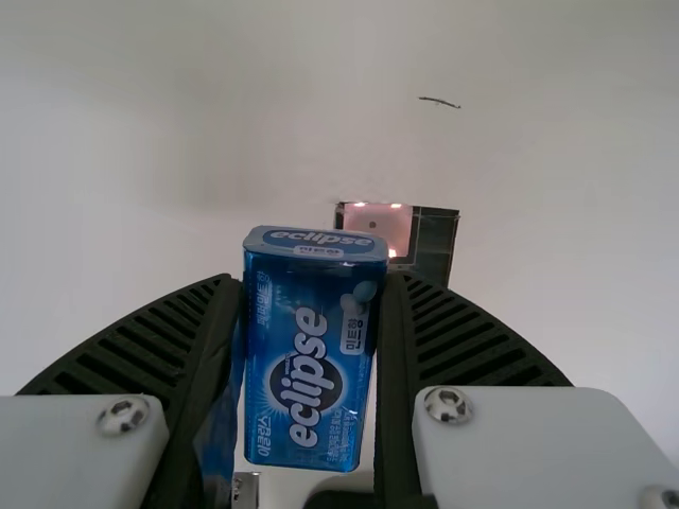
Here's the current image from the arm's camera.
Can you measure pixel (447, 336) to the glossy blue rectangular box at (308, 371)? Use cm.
Around 4.6 centimeters.

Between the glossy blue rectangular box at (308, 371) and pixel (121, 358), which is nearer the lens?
Pixel (121, 358) is closer.

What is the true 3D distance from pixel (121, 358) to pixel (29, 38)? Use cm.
I get 19.3 centimeters.

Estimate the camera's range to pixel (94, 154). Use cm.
Roughly 21.0 centimeters.

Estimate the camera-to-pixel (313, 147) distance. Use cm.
Around 21.7 centimeters.

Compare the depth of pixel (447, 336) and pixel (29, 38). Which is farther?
That's pixel (29, 38).

